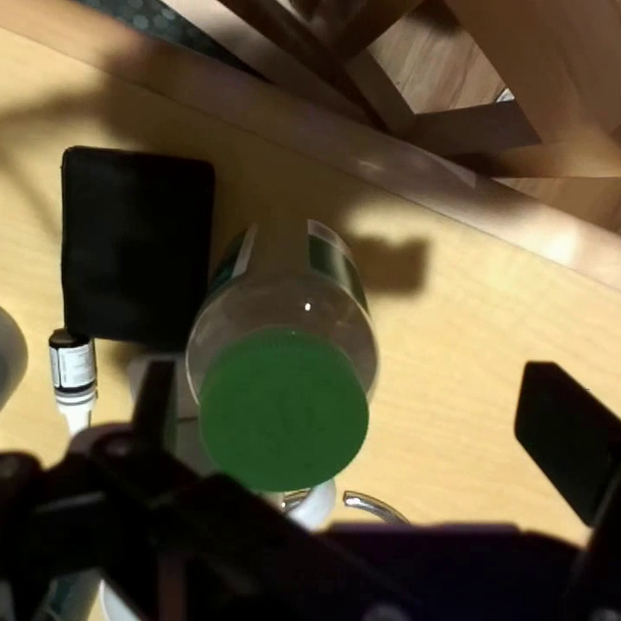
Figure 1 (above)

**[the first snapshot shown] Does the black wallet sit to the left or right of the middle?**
left

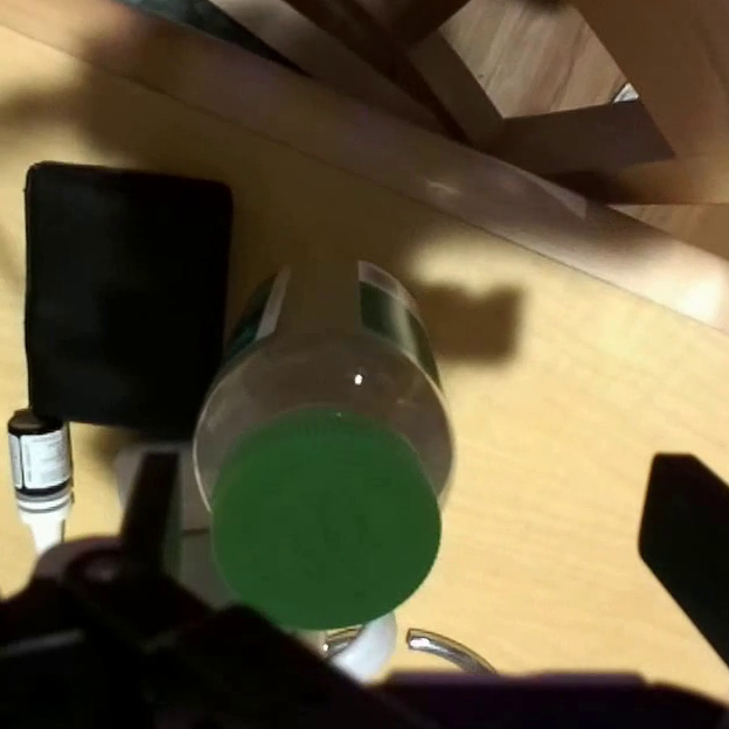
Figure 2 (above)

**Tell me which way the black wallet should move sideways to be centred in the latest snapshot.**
right

